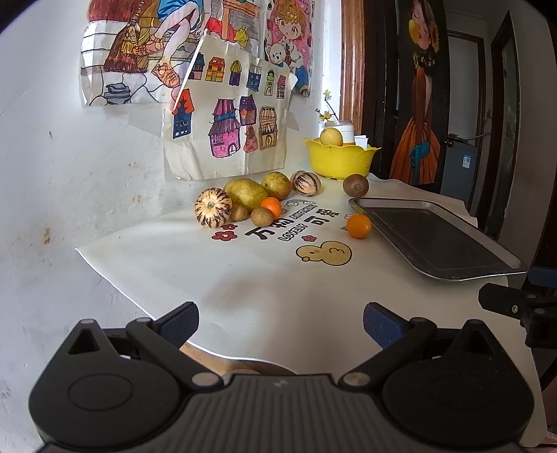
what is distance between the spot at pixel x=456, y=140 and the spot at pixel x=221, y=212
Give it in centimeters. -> 204.1
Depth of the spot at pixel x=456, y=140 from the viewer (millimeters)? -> 1552
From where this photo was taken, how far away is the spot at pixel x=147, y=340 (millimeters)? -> 75
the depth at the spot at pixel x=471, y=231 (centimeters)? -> 34.5
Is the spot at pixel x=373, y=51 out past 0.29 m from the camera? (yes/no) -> Yes
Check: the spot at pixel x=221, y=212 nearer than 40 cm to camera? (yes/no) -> Yes
